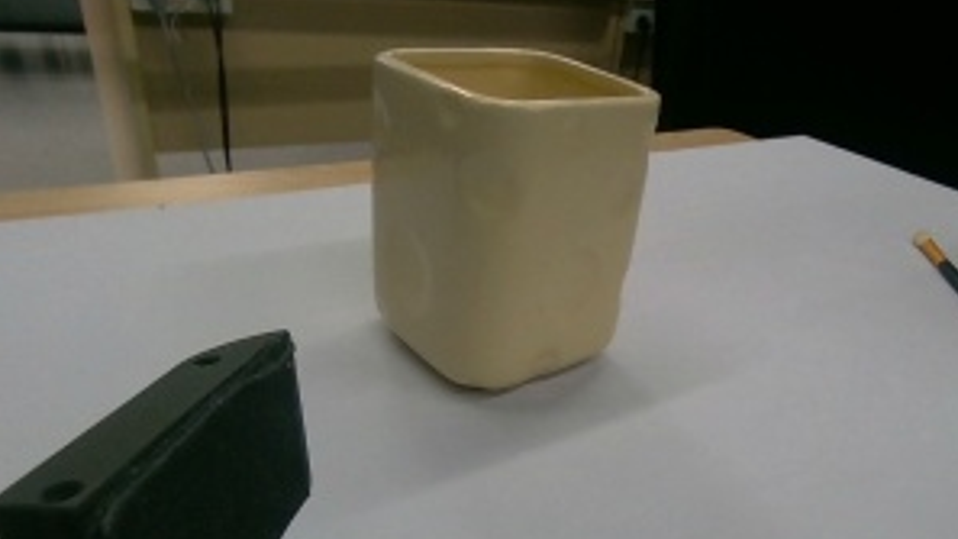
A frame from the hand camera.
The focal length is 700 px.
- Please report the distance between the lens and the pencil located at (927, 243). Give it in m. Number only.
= 0.48
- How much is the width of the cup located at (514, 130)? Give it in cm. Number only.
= 10
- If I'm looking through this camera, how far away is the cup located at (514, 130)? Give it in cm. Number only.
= 21
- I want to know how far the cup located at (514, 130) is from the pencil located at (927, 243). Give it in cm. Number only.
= 37
